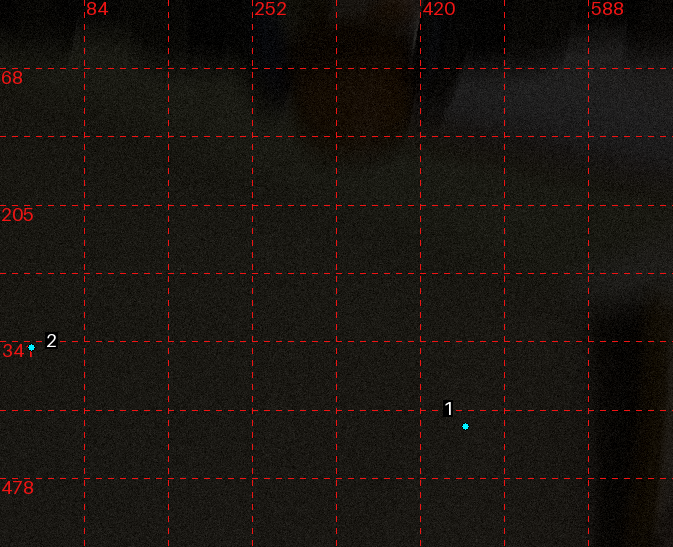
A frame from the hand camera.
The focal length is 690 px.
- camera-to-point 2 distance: 0.410 m.
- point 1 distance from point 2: 0.376 m.
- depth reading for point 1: 0.611 m.
